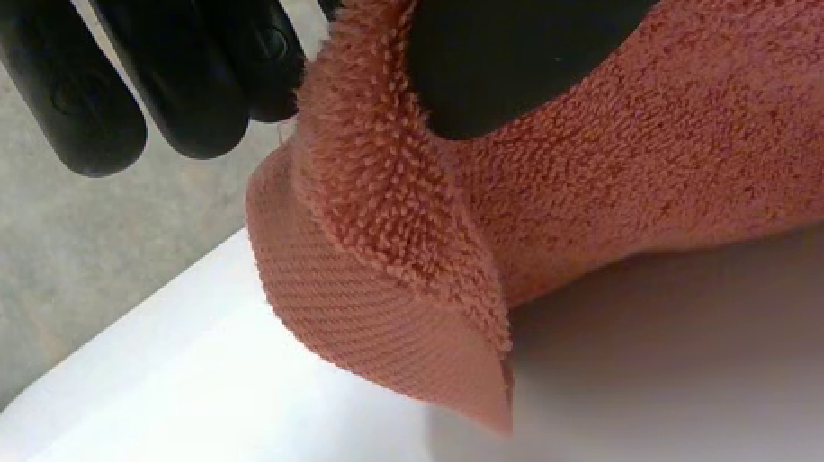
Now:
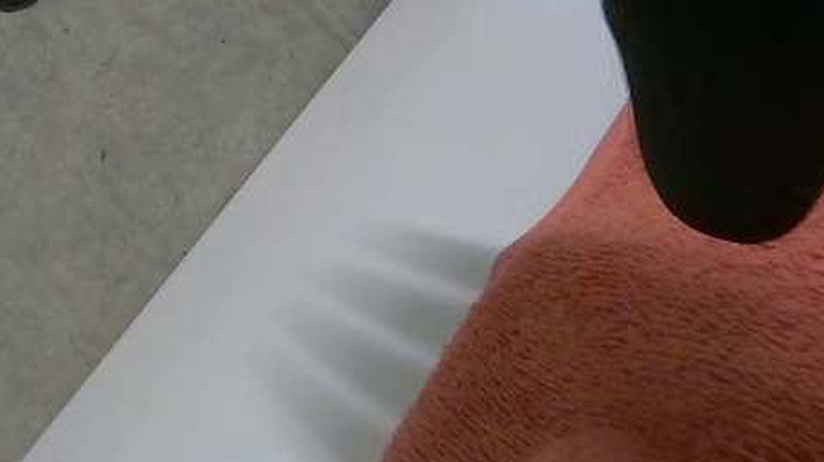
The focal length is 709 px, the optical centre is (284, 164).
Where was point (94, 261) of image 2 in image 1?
[211, 179]
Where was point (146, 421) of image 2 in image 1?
[230, 311]
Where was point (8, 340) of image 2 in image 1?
[128, 223]
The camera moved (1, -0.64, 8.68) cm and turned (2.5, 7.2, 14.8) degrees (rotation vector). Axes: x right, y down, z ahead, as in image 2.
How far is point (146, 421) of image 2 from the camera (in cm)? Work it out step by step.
Match in image 1: (230, 311)
Lens distortion: small
With the camera's turn undone = (230, 311) rotated by (-2.5, -7.2, -14.8) degrees = (184, 366)
Shift in y = 366 - 421 = -55 px
Pixels from centre = 366 - 164 = 202 px
Depth = (focal length × move down - pixels from centre × move ahead) / shift = (709 × (-0.64) - 202 × 8.68) / (-55) = (-453.76 - 1753.36) / (-55) = -2207.12 / (-55) = 40.1 cm
